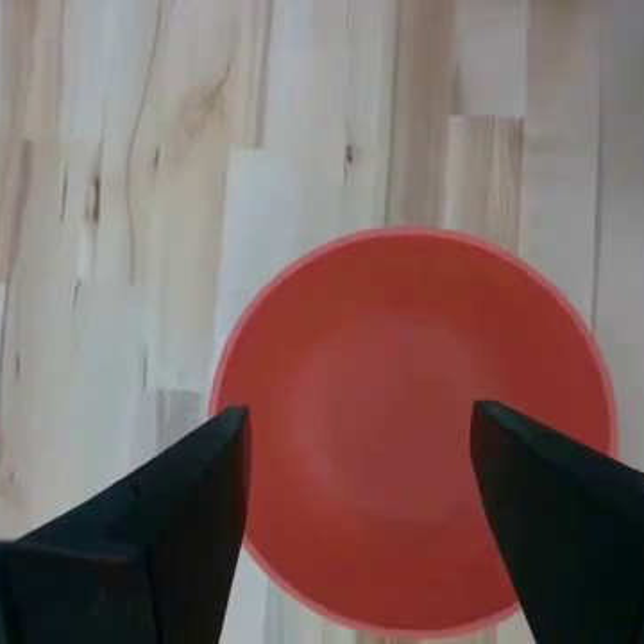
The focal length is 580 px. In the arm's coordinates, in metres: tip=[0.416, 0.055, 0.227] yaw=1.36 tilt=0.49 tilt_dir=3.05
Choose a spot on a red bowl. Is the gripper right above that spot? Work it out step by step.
Red bowl: pixel (415, 421)
Spot straight below the gripper: (349, 416)
Error right in the picture ≈ 0.034 m
Error up in the picture ≈ -0.003 m
Picture right, in the arm's axes = (cos(yaw), sin(yaw)) = (cos(1.36), sin(1.36)) = (0.209, 0.978)
Picture up, in the arm's axes = (-sin(yaw), cos(yaw)) = (-0.978, 0.209)
Move = error right × picture right + error up × picture up = 0.034 × (0.209, 0.978) + (-0.003) × (-0.978, 0.209) = (0.010, 0.033) m
New position = tip + move = (0.416, 0.055) + (0.010, 0.033) = (0.426, 0.088) m
Length of the move = √(0.010² + 0.033²) = 0.034 m
Lined up (within 0.02 m)? 0.034 ≥ 0.02, so no
